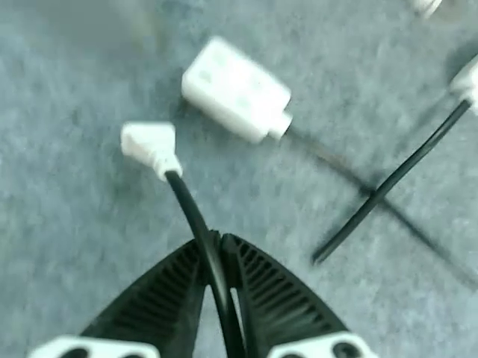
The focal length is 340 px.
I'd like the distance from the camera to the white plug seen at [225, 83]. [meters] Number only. 0.161
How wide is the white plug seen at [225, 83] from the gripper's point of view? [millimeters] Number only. 35
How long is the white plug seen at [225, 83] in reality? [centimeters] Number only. 5.6
